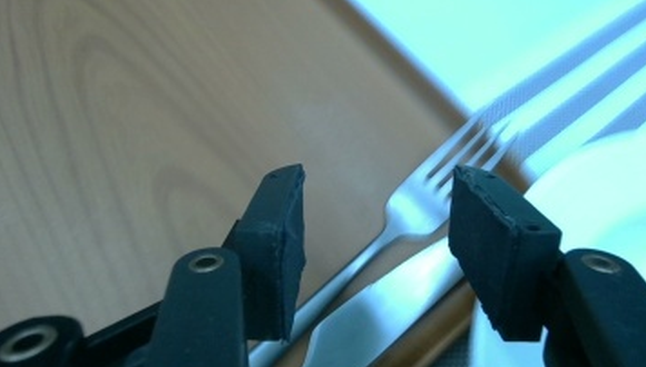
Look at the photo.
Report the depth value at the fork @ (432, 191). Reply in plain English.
Roughly 16.7 centimeters.
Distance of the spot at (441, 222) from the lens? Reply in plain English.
About 16.0 centimeters from the camera.
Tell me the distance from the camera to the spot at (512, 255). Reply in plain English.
6.9 centimeters.
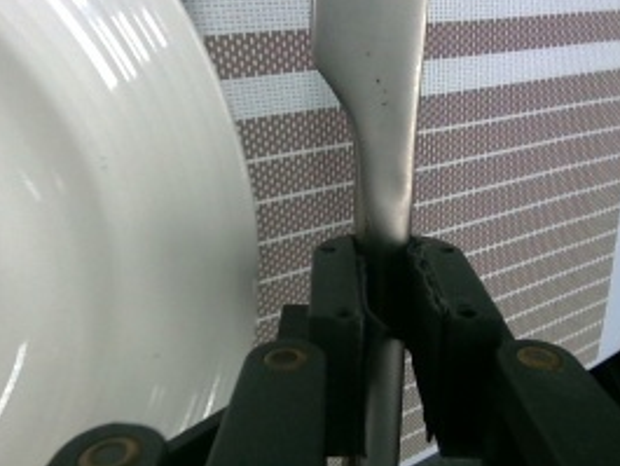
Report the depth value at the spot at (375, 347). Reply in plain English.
Roughly 9.0 centimeters.
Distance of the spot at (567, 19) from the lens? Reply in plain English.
About 19.0 centimeters from the camera.
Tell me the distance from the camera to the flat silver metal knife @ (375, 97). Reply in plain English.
8.1 centimeters.
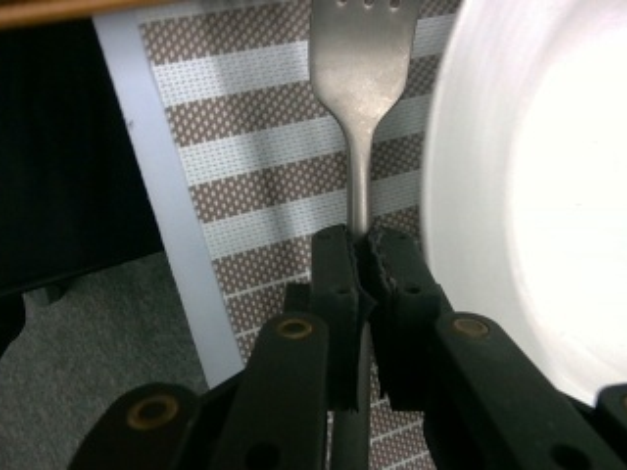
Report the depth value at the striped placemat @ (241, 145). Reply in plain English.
Roughly 12.4 centimeters.
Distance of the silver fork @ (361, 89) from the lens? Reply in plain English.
About 9.3 centimeters from the camera.
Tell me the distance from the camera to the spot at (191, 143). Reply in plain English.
12.1 centimeters.
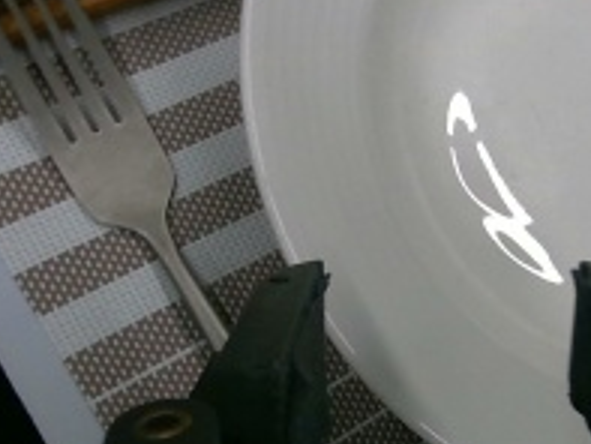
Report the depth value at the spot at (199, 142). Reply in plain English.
Roughly 17.4 centimeters.
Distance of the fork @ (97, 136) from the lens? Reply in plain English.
About 16.8 centimeters from the camera.
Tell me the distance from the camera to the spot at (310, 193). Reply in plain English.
14.0 centimeters.
